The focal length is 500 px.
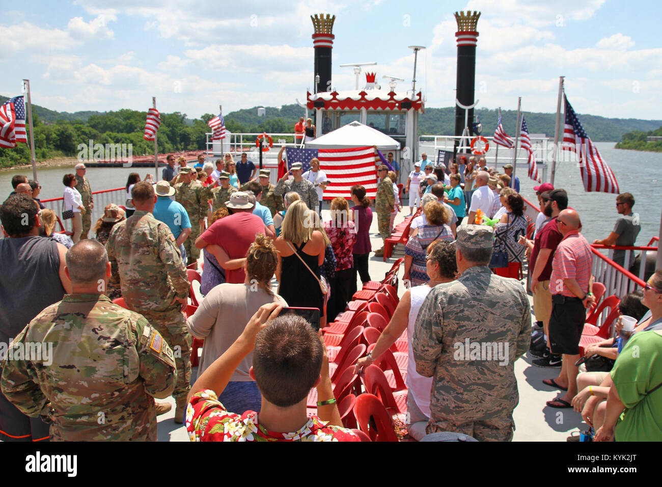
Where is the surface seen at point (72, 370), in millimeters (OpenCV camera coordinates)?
(-1140, 558, 2186)

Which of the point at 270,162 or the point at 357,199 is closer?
the point at 357,199

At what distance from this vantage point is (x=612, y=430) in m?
2.45

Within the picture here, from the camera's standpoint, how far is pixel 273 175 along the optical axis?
18.5 meters

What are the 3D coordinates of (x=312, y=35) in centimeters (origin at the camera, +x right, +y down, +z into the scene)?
(-90, -1031, 2461)

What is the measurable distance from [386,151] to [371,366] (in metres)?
15.4

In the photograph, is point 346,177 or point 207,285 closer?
point 207,285

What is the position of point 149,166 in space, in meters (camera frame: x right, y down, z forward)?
(-16.27, -6.93, 44.50)

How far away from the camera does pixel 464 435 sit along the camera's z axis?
5.84 ft

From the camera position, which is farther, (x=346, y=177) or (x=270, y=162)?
(x=270, y=162)

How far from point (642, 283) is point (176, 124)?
67.6 m

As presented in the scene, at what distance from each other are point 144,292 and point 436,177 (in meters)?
7.21

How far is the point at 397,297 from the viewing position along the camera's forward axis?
6.50 metres

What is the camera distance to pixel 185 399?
396cm

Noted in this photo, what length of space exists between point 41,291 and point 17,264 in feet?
0.72

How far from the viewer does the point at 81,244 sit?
2320 mm

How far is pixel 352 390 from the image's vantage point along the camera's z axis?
150 inches

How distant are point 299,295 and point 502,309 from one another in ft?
7.97

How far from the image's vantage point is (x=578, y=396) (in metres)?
2.78

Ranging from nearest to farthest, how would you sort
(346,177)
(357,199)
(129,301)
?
1. (129,301)
2. (357,199)
3. (346,177)

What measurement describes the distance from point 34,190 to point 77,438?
536 cm

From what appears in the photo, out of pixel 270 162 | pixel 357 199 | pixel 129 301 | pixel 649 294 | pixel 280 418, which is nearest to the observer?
pixel 280 418

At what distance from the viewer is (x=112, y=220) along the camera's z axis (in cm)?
470
